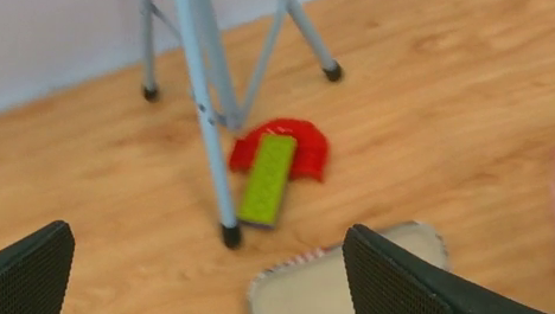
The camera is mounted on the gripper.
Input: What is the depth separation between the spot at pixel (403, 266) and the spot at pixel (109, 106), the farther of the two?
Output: 51.6 centimetres.
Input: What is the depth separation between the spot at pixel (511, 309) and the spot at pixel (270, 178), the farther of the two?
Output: 39.7 centimetres.
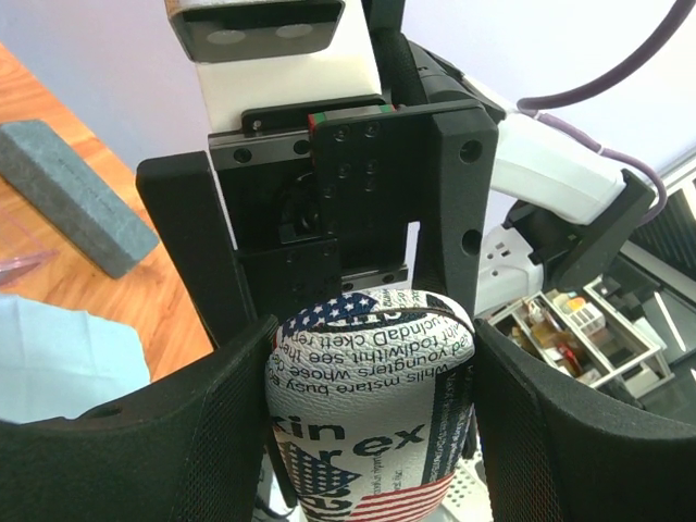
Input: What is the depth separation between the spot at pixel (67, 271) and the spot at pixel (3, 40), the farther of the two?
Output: 16.7 centimetres.
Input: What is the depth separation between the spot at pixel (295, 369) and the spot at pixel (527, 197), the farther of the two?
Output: 23.3 centimetres.
